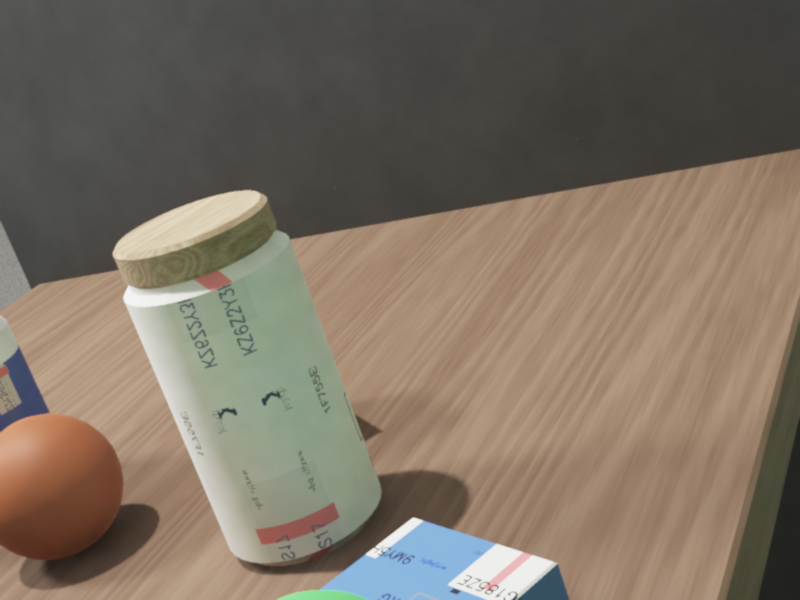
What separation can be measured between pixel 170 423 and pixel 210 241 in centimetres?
25.5

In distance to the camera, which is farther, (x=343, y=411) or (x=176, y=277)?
(x=343, y=411)

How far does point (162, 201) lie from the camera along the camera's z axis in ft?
3.234

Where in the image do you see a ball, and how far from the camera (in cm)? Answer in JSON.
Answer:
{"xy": [56, 486], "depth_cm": 53.2}

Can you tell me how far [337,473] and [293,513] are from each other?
2.3 centimetres

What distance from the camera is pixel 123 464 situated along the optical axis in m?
0.646

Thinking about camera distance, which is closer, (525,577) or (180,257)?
(525,577)

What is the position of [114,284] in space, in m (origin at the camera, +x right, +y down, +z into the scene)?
(-0.233, -0.013, 0.997)

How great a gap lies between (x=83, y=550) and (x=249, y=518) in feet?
0.409

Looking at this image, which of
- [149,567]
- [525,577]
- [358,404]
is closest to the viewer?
[525,577]

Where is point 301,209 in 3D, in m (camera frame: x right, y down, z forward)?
(-0.075, -0.069, 0.937)

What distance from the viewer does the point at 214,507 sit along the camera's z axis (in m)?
0.498

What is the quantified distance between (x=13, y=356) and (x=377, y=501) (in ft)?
0.701

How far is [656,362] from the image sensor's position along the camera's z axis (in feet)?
1.836

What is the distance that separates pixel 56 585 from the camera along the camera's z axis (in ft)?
1.785

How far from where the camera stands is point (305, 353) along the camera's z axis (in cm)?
47.3

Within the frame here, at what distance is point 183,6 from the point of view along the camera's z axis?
0.898 meters

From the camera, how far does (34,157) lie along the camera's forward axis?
1.018 m
